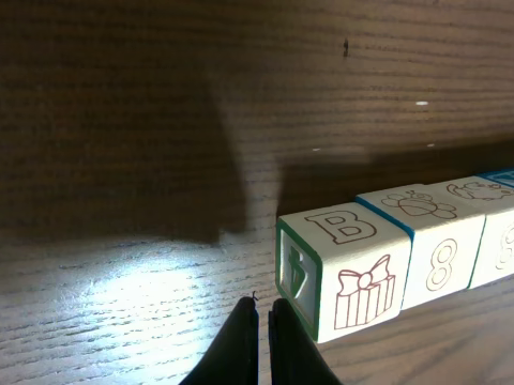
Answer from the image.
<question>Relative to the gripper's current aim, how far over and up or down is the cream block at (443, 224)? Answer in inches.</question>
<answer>2.2 in right, then 0.7 in up</answer>
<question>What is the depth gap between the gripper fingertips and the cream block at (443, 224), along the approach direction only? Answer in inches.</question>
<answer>0.7 in</answer>
